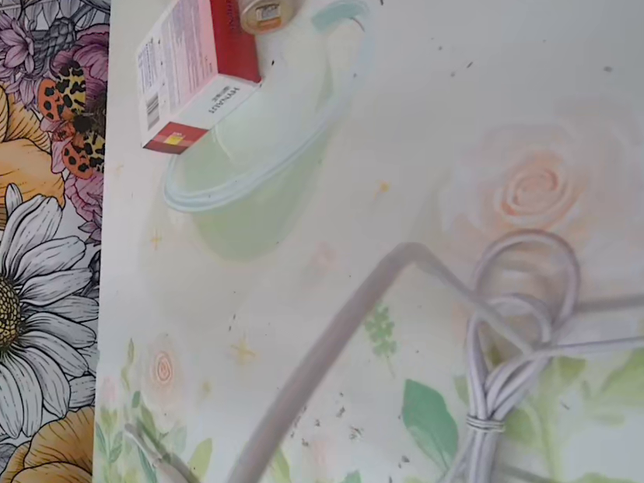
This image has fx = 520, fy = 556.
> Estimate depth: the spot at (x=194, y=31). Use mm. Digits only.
446
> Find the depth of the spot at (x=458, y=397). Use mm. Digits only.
319
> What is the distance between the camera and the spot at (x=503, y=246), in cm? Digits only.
31.0
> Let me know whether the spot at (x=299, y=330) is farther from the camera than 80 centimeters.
no
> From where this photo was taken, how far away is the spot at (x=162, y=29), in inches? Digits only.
19.1
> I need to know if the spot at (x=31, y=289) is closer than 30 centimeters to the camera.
no
